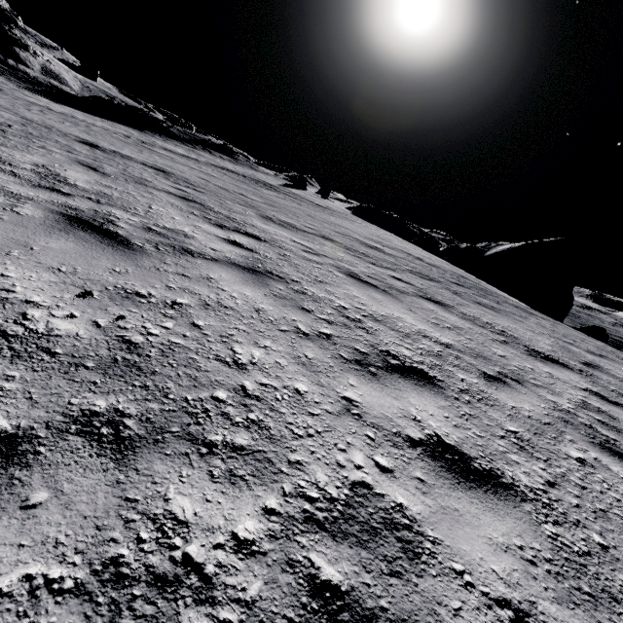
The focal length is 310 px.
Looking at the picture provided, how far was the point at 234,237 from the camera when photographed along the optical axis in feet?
17.2

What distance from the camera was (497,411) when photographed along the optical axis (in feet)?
9.19

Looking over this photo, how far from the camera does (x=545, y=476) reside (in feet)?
7.00

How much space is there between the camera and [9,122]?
7.64m

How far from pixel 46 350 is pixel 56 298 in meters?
0.58

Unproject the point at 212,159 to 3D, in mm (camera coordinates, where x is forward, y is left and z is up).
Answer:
(27719, 8792, 13556)

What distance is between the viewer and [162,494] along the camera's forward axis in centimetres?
113

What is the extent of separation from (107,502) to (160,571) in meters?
0.29

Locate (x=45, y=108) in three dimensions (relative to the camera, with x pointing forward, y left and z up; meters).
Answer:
(15.87, 13.56, 10.34)

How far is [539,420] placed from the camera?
2961 mm

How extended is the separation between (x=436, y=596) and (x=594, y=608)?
81 cm

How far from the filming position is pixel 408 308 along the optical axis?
5.16 meters

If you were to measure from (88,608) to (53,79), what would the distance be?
198 ft

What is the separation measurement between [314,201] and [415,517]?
83.9 ft

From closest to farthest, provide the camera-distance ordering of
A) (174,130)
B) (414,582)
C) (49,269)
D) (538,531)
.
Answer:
(414,582)
(538,531)
(49,269)
(174,130)

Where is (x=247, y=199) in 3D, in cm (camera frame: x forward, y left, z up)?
(1164, 238, 420)

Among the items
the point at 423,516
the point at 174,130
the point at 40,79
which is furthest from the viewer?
the point at 40,79

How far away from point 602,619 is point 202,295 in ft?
9.81

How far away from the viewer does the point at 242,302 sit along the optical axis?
294 cm

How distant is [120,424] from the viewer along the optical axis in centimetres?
132

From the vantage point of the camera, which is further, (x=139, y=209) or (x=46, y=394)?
(x=139, y=209)

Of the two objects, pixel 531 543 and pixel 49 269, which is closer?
pixel 531 543

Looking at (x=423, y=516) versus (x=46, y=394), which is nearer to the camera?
(x=46, y=394)
